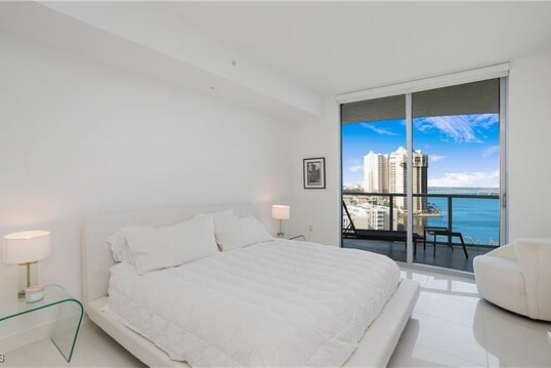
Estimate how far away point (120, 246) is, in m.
2.490
